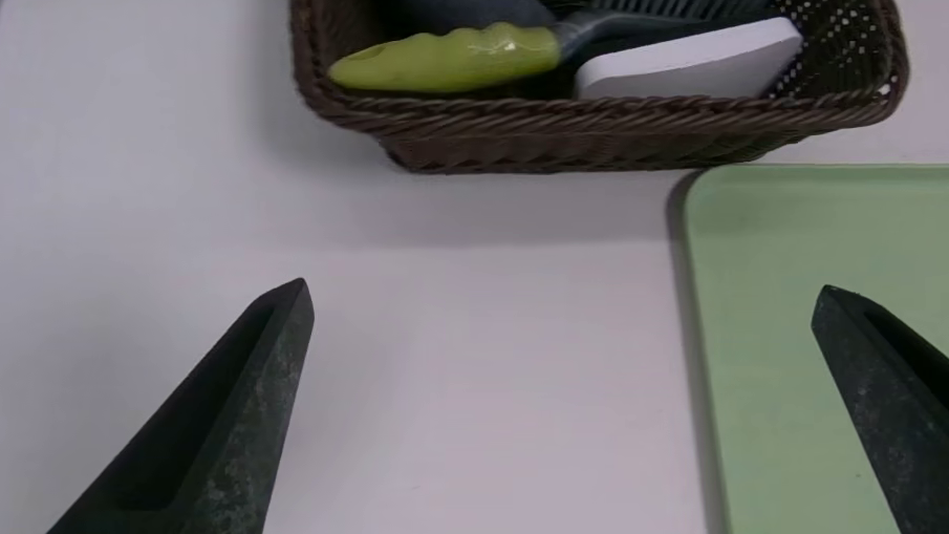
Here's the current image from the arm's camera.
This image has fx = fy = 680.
* **distance from camera to the green handle:** 12.5 inches
* **gripper opening for the green handle:** 1.1 inches
